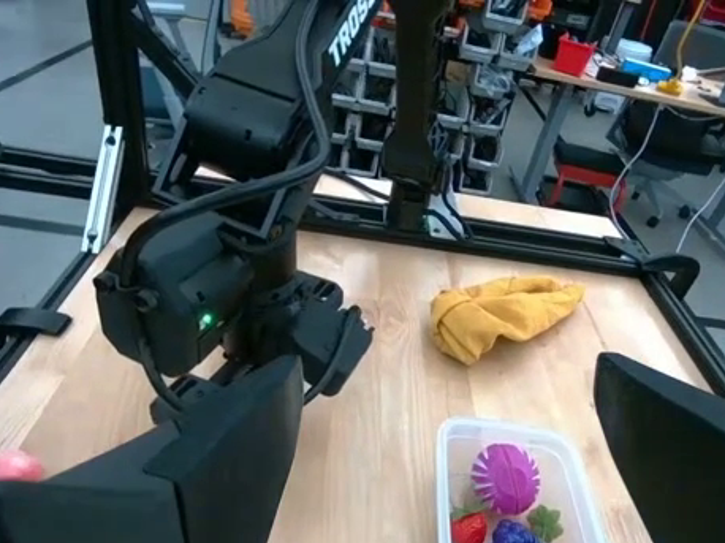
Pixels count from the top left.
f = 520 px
<question>Sweeping the strawberry at column 467, row 515 farther from the pink ball at column 18, row 466: fingers go on which side of the strawberry at column 467, row 515, right or left, in the camera view?</question>
<answer>left</answer>
<question>Suppose two grippers wait at opposite side edges of the image. Which one, left or right, has the longer reach to the purple spiky ball at column 507, row 474?</question>
<answer>left</answer>
<question>Which edge of the photo, left or right, is the pink ball at column 18, row 466 nearer to?</question>
<answer>left</answer>
<question>Is the strawberry at column 467, row 515 in the direction the gripper goes when it moves right in the camera image?</question>
<answer>yes</answer>
